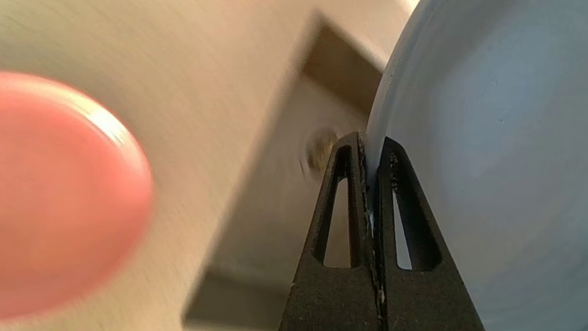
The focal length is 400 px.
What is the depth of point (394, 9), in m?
0.596
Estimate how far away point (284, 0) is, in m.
0.483
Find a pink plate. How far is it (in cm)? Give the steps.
Pixel: (42, 185)
Endpoints: (40, 77), (40, 310)
Apparent span = 310 - 77 = 233 px
Actual span ≈ 20.0 cm
Distance = focal length × actual span / apparent span = 400 × 20.0 / 233 = 34.3 cm
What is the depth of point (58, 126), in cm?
33.9
